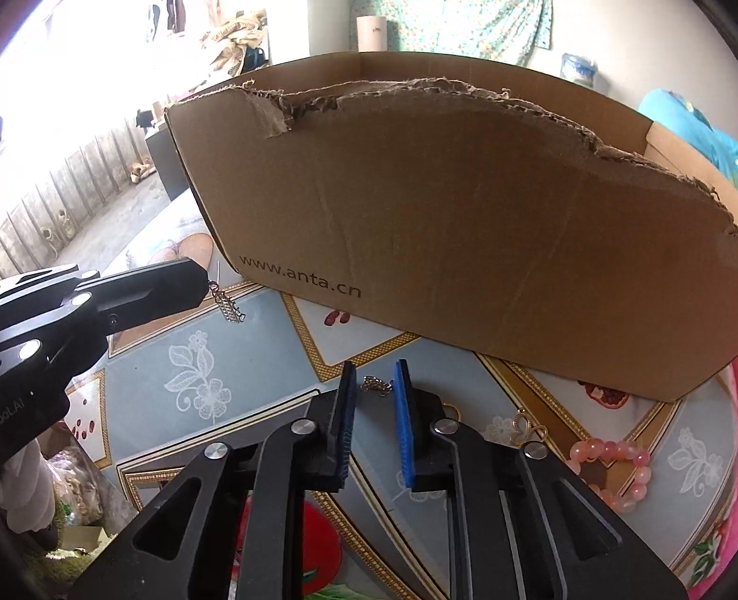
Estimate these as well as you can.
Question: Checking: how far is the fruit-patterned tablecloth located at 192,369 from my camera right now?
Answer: Approx. 13.4 cm.

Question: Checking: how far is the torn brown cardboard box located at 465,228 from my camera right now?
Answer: Approx. 8.2 cm.

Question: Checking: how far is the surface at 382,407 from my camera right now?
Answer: Approx. 12.1 cm.

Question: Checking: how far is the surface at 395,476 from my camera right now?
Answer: Approx. 10.1 cm.

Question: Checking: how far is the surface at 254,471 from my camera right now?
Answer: Approx. 6.5 cm.

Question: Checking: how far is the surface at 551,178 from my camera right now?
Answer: Approx. 5.7 cm.

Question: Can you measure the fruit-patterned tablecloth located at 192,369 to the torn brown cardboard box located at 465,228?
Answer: Approx. 14.9 cm.

